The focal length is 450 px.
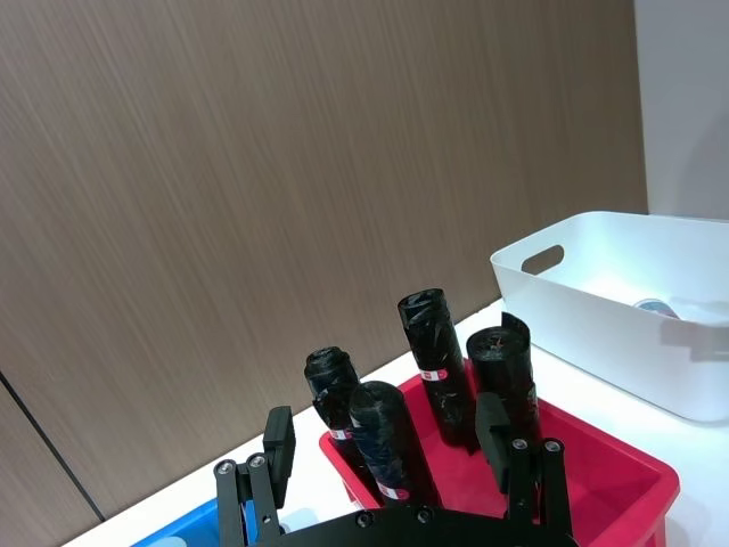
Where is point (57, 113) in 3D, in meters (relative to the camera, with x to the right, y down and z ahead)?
(-0.301, -0.150, 0.433)

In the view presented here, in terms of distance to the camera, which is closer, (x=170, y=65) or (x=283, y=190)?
(x=170, y=65)

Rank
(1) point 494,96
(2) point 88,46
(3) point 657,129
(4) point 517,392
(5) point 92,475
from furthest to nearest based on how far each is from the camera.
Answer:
(3) point 657,129, (1) point 494,96, (5) point 92,475, (2) point 88,46, (4) point 517,392

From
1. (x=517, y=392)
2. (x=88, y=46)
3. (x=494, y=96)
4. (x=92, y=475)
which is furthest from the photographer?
(x=494, y=96)

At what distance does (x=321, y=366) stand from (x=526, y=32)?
58.1 centimetres

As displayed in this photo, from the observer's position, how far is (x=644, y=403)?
0.442m

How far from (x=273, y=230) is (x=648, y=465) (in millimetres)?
431

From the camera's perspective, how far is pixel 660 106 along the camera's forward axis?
77.3 cm

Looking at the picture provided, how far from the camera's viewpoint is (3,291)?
1.438 feet

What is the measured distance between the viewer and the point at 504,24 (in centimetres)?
63.9

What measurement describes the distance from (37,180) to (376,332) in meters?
0.433

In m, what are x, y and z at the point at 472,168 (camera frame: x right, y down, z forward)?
(0.156, -0.146, 0.661)

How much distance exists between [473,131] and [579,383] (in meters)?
0.370

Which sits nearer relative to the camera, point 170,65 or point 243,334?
point 170,65

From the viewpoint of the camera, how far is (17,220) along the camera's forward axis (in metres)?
0.434

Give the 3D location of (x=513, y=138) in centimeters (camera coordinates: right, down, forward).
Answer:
(22.4, -19.7, 68.4)

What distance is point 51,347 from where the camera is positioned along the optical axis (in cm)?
46.5

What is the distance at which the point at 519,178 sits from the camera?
70.5cm

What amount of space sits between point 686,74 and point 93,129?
85.7 cm

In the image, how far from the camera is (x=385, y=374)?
636mm

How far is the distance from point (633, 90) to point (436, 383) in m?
0.680

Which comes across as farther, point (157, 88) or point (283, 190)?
point (283, 190)

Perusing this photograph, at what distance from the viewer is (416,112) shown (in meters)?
0.603
